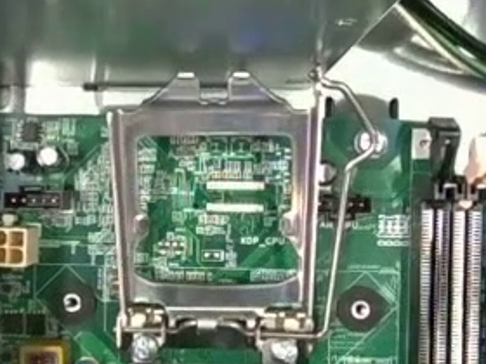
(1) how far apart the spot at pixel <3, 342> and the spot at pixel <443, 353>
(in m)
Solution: 0.114 meters
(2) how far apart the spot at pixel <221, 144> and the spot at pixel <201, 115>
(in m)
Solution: 0.024 meters
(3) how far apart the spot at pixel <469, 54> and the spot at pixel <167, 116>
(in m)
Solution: 0.077 meters
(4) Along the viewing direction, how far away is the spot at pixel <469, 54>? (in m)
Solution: 0.175 meters
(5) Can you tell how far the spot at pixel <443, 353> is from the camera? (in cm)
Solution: 18.0 centimeters
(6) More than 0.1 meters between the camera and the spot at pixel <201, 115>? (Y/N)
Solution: Y
